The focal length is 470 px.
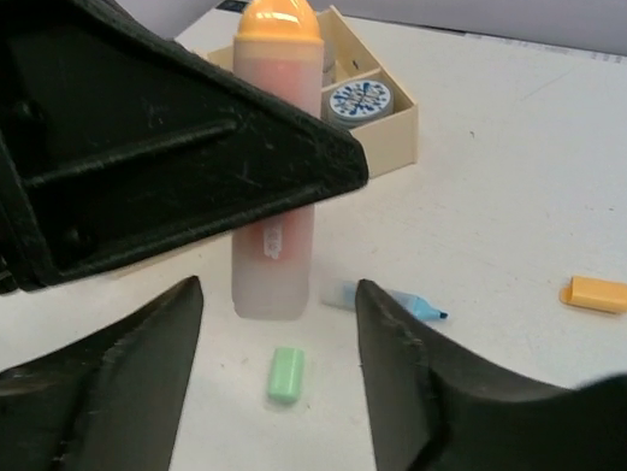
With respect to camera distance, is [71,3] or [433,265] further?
[433,265]

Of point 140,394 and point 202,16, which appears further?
point 202,16

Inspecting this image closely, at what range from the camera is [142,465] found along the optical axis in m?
0.09

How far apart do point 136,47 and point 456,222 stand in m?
0.38

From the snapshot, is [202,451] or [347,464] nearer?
[347,464]

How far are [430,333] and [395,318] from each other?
11 millimetres

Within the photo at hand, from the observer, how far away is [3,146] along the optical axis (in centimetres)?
9.7

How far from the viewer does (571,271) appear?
389 millimetres

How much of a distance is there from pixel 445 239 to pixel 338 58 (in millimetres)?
284

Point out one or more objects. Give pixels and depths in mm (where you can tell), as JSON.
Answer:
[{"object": "green cap", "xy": [287, 374], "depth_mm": 357}, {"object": "pale blue marker", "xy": [419, 306]}, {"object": "blue-and-white roll", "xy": [359, 101], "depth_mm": 451}, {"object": "orange cap", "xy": [598, 294], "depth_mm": 355}]

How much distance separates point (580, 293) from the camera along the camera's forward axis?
1.177 ft

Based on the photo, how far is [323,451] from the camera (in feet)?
1.10

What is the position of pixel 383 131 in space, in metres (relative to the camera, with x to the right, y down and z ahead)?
(0.065, -0.097, 0.443)

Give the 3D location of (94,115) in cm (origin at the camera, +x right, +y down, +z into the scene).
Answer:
(-5.2, -2.9, 11.0)

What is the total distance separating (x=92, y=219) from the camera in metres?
0.12

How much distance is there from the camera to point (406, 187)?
18.69 inches

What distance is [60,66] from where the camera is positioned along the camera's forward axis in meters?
0.11

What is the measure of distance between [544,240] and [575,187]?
0.231 feet
